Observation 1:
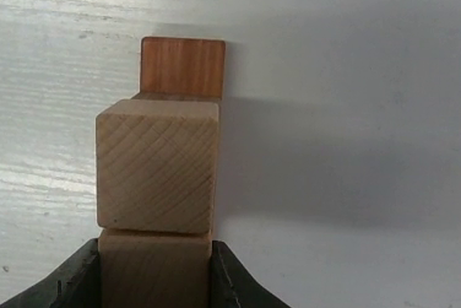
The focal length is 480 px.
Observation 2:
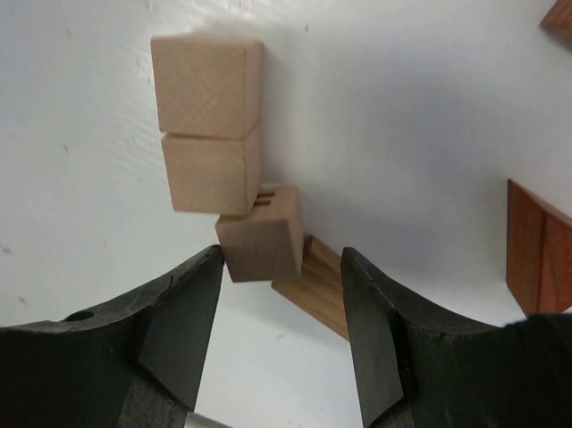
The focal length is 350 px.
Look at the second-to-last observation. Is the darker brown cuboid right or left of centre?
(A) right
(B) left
B
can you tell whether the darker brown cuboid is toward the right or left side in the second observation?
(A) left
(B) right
B
